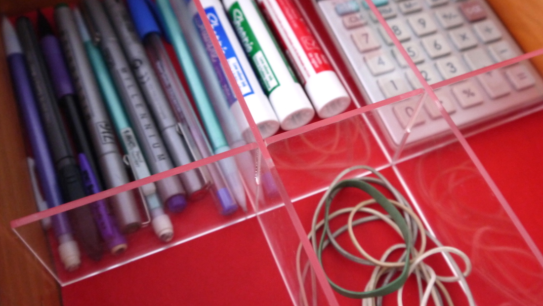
Along the viewing direction, how far away is the pen at x=40, y=148?
[a] 337 mm
[b] 164 mm
[c] 39 mm
[d] 80 mm
a
Along the viewing direction, how far away is the silver pen at x=96, y=120?
[a] 347 mm
[b] 758 mm
[c] 1652 mm
[d] 3601 mm
a
Along the viewing direction, how far away is the teal pen at x=199, y=91?
[a] 556 mm
[b] 366 mm
b
Along the viewing direction, how far away is the black pen at x=59, y=142?
[a] 219 mm
[b] 339 mm
b
